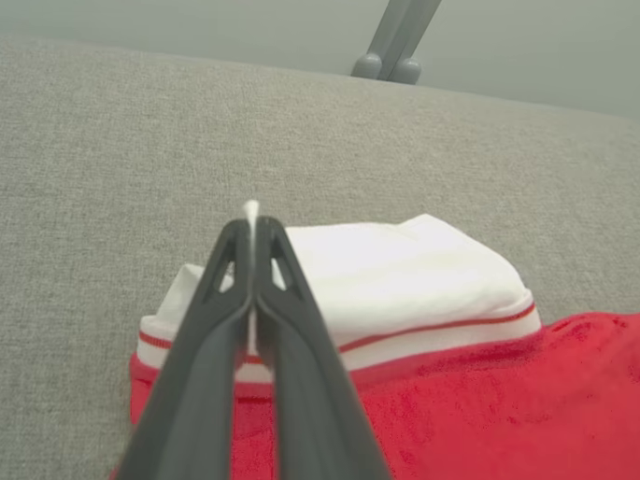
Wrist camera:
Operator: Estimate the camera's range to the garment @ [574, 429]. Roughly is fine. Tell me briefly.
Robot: The garment @ [574, 429] lies at roughly 22 centimeters from the camera.
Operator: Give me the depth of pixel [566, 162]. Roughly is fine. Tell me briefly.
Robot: Relative to the camera, pixel [566, 162] sits at a depth of 37 centimeters.
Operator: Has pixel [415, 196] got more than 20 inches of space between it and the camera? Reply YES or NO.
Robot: NO.
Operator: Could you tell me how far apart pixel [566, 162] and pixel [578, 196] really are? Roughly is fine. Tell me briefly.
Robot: The segment joining pixel [566, 162] and pixel [578, 196] has a length of 4 centimeters.
